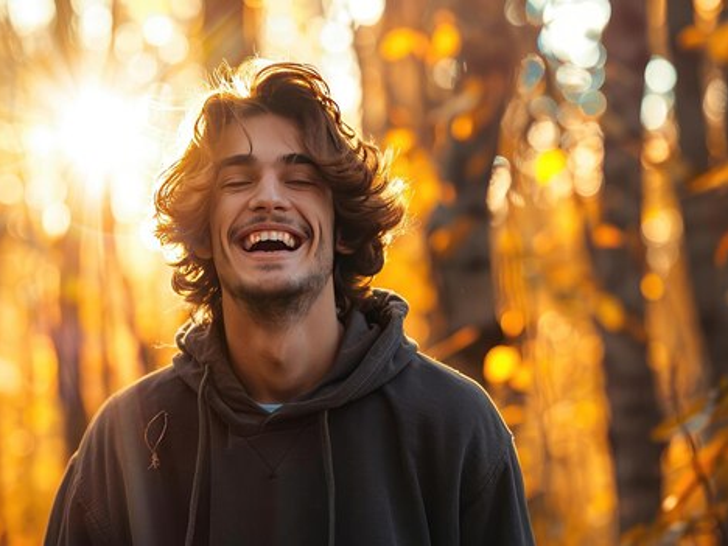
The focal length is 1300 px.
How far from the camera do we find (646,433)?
24.3 ft

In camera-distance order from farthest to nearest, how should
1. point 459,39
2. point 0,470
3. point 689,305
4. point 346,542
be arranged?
point 0,470 → point 689,305 → point 459,39 → point 346,542

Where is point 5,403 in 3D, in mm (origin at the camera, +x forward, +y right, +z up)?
(23877, -6646, -2422)

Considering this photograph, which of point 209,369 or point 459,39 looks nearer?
point 209,369

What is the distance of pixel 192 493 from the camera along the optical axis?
327 cm

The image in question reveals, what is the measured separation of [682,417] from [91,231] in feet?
19.6

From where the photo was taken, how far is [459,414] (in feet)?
10.7

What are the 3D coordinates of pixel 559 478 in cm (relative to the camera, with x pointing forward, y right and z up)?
(2078, 312, -328)

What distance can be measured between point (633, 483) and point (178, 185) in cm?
466

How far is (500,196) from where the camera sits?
5941 mm

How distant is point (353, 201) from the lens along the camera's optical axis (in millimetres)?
3586

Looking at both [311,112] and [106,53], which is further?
[106,53]

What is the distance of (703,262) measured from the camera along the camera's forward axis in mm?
7383

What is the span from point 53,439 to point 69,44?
746 inches

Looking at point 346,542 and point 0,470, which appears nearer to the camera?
point 346,542

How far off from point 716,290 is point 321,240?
4.60 metres

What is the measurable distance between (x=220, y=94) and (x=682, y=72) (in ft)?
15.8

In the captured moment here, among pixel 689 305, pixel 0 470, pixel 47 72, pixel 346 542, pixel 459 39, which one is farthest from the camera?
pixel 0 470

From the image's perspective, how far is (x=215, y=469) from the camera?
10.8 ft

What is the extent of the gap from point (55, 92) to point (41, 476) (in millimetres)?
19220

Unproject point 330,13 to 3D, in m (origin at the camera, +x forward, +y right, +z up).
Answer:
(8.40, -0.22, 1.68)

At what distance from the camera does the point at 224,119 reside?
11.4 ft

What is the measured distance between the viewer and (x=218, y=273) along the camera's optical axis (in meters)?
3.46
